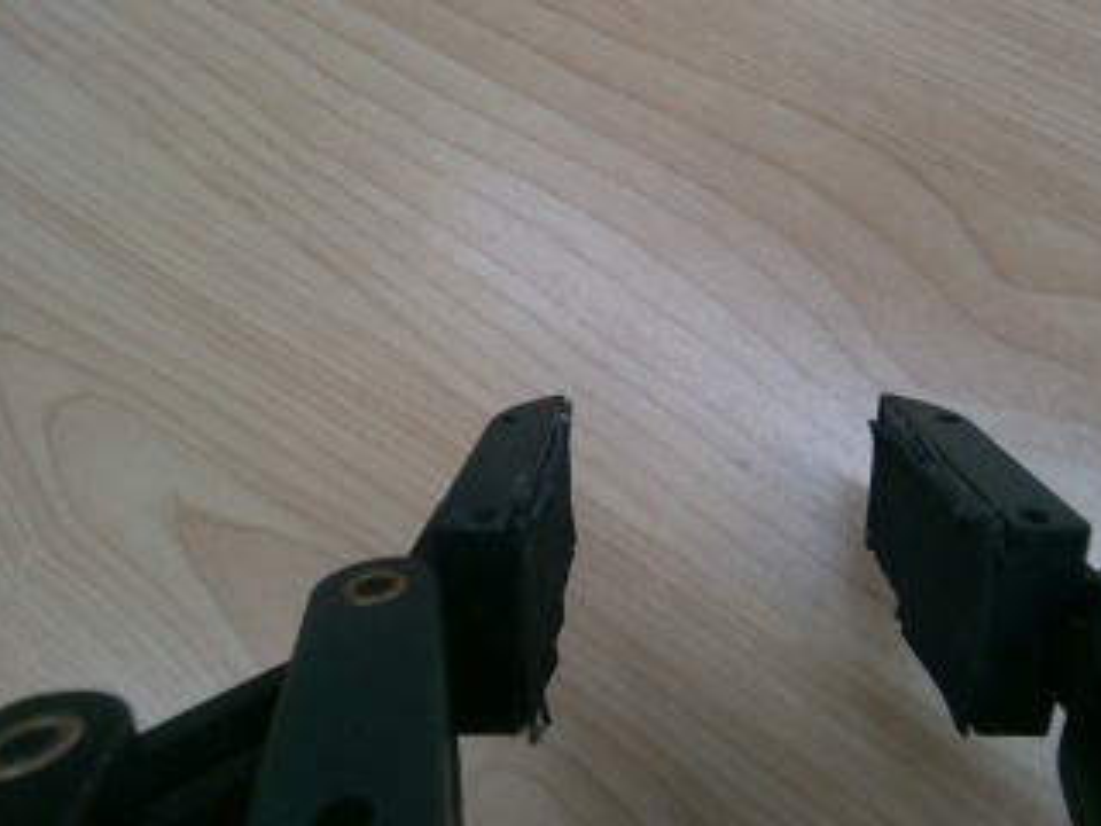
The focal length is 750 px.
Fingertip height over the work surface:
1.8 centimetres.
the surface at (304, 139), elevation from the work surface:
0.0 centimetres.
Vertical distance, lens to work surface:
12.7 centimetres.
